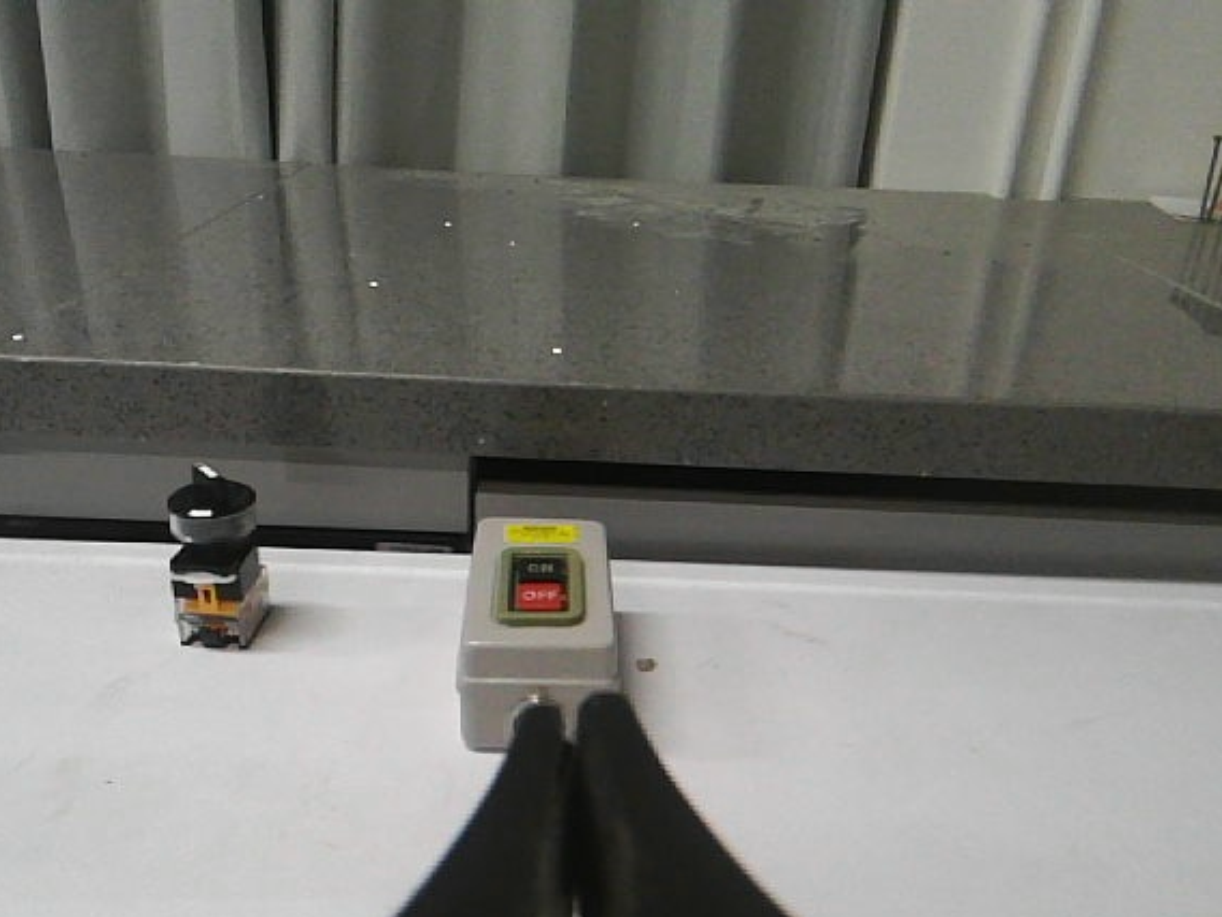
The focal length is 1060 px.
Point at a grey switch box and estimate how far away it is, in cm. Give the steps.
Location: (541, 614)
Endpoints: (463, 635), (614, 635)
Apparent span = 614 - 463 = 151 px
Actual span ≈ 5.5 cm
Distance from the camera = focal length × actual span / apparent span = 1060 × 5.5 / 151 = 38.6 cm
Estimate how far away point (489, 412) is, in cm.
50.2
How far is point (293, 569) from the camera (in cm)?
52.0
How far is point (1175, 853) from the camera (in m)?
0.369
